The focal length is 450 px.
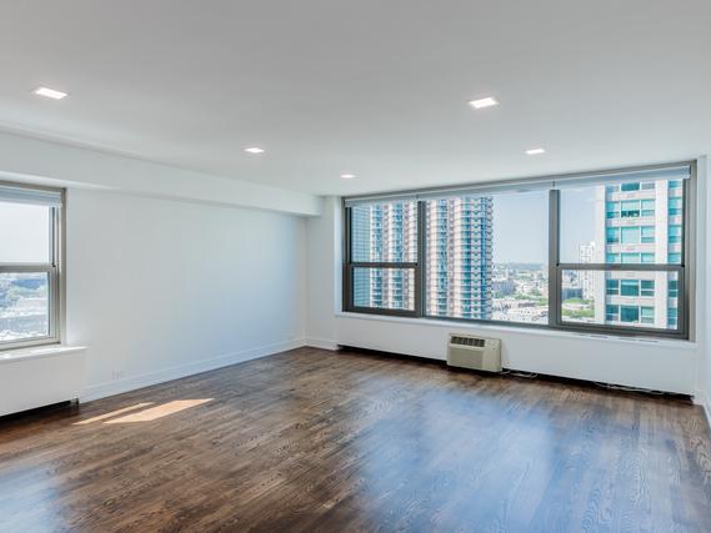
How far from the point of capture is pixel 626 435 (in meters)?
3.61

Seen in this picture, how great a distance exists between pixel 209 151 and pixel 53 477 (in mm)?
2778

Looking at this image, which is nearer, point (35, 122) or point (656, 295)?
point (35, 122)

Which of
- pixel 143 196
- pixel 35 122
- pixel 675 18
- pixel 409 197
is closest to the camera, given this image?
pixel 675 18

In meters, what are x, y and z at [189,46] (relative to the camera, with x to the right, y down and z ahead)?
(-0.78, -1.02, 2.07)

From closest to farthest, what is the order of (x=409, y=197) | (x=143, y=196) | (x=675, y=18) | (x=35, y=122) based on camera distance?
(x=675, y=18) → (x=35, y=122) → (x=143, y=196) → (x=409, y=197)

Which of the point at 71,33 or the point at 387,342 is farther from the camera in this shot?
the point at 387,342

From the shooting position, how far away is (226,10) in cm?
178

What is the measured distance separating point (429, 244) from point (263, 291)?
248cm

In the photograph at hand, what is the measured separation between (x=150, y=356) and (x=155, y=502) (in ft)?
8.84

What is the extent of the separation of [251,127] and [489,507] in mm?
2956

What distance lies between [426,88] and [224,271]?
13.1ft

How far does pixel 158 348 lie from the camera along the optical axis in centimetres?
501

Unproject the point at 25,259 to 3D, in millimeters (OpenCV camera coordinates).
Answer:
(-3044, -69, 4042)

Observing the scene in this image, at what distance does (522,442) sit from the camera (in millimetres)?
3450

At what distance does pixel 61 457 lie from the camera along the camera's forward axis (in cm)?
307

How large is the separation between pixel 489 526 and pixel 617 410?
2.49 m

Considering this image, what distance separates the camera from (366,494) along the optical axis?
2.66m

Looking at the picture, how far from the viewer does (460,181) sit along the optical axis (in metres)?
5.66

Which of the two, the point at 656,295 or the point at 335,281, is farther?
the point at 335,281

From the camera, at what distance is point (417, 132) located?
349cm

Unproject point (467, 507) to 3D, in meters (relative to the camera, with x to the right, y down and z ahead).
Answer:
(0.63, 1.35, 2.54)

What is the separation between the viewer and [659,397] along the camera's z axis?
4.55 meters
